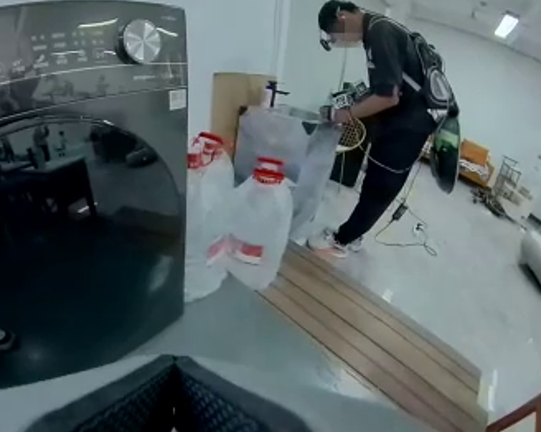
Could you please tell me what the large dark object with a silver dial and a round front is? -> It looks like a front-loading washing machine.
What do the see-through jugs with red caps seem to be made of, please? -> They seem to be made of clear plastic.
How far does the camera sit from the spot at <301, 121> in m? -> 1.38
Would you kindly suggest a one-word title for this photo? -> Workspace
